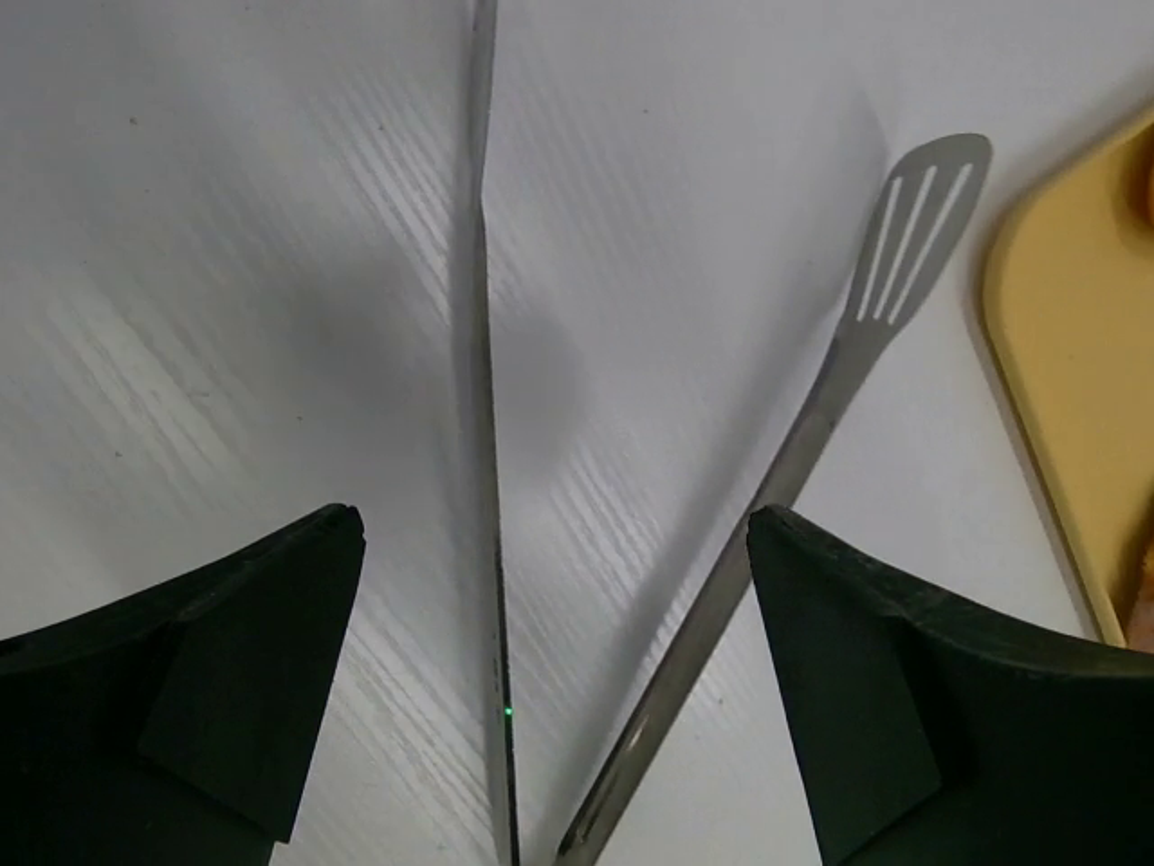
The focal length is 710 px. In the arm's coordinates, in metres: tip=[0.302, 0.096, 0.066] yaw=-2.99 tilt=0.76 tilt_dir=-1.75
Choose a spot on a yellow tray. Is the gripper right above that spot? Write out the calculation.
Yellow tray: at (1068, 298)
Spot straight below the gripper: (505, 468)
Offset right in the image ≈ 0.197 m
Offset up in the image ≈ 0.048 m
Image right, in the arm's axes = (cos(yaw), sin(yaw)) = (cos(-2.99), sin(-2.99)) = (-0.989, -0.151)
Image up, in the arm's axes = (-sin(yaw), cos(yaw)) = (0.151, -0.989)
Move = offset right · image right + offset up · image up = 0.197 · (-0.989, -0.151) + 0.048 · (0.151, -0.989) = (-0.188, -0.077) m
New position = tip + move = (0.302, 0.096) + (-0.188, -0.077) = (0.114, 0.019) m
Distance to move = √((-0.188)² + (-0.077)²) = 0.203 m
Lined up (within 0.02 m)? 0.203 ≥ 0.02, so no
